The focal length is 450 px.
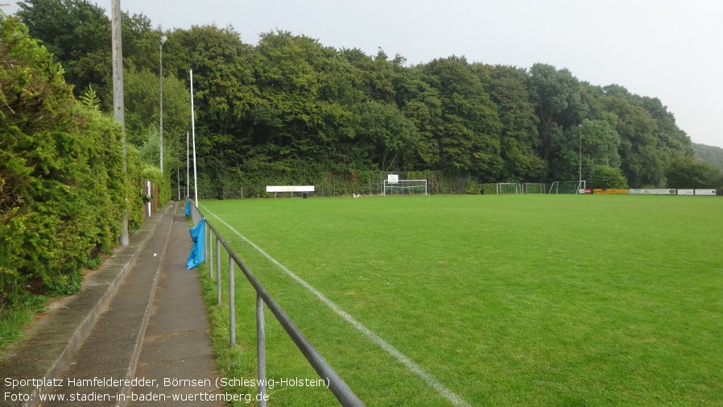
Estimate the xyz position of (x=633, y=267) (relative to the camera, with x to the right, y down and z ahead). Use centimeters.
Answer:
(507, 119, 836)

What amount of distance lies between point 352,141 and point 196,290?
51.9 meters

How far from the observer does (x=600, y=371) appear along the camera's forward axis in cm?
379

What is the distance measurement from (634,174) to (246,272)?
82.6m

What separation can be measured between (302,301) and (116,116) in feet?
21.0

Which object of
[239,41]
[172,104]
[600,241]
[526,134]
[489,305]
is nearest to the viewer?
[489,305]

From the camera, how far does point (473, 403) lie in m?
3.25

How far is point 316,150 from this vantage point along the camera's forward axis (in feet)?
177

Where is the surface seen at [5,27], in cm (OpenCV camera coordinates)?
(-302, -149, 380)

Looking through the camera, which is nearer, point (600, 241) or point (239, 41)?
point (600, 241)

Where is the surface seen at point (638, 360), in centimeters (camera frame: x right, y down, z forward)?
(249, 141, 402)

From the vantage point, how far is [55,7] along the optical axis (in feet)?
144

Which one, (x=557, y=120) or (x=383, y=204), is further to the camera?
(x=557, y=120)

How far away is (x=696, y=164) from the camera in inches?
2224

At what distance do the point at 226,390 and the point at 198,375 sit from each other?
0.44m

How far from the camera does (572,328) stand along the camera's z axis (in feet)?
16.0

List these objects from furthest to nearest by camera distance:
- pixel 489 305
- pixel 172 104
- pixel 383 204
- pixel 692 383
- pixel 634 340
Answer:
pixel 172 104
pixel 383 204
pixel 489 305
pixel 634 340
pixel 692 383

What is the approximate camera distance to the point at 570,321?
5.10 metres

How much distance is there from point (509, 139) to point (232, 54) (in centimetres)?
4007

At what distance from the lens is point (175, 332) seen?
4777 mm

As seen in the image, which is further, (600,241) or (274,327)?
(600,241)

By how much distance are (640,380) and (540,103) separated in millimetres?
74300

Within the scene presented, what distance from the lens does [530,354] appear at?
164 inches
